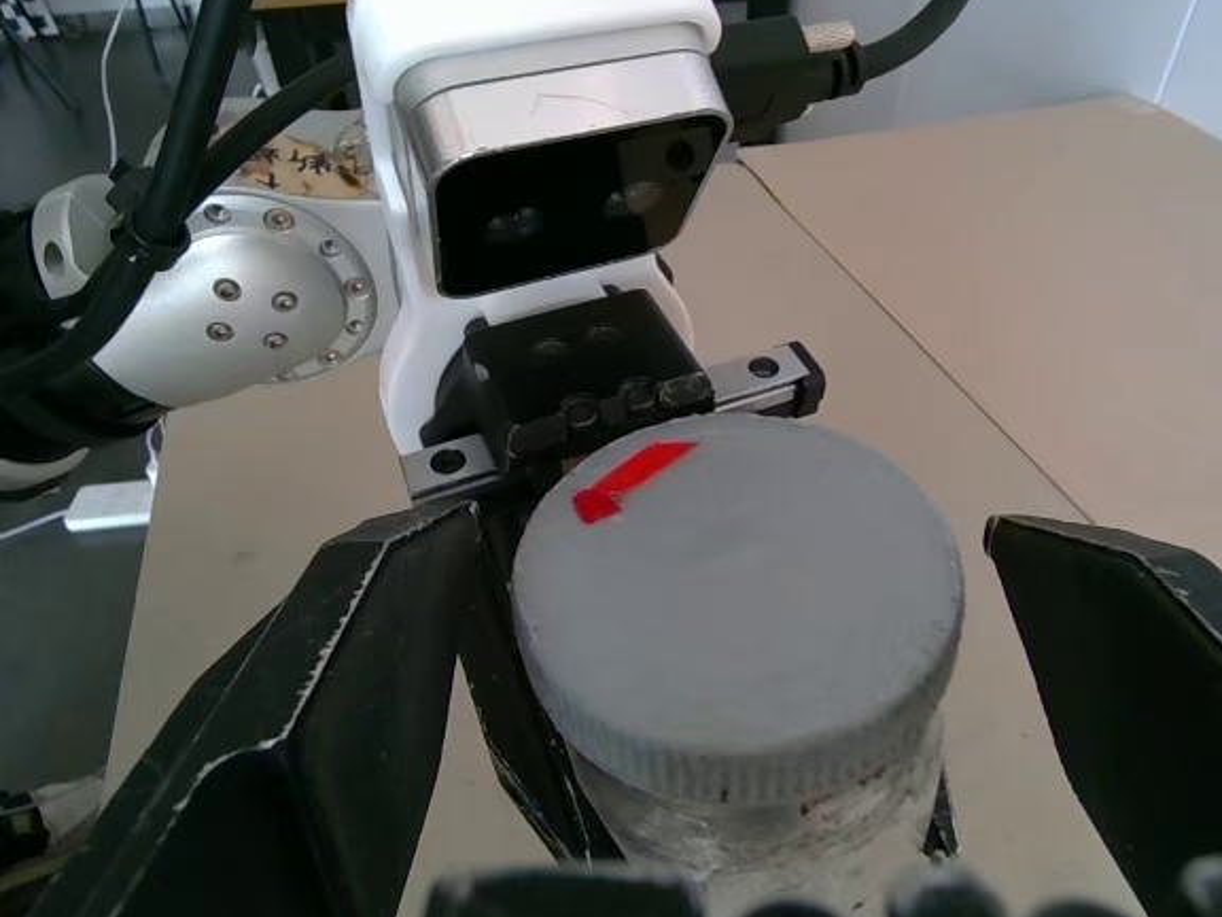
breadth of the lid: 46 millimetres.
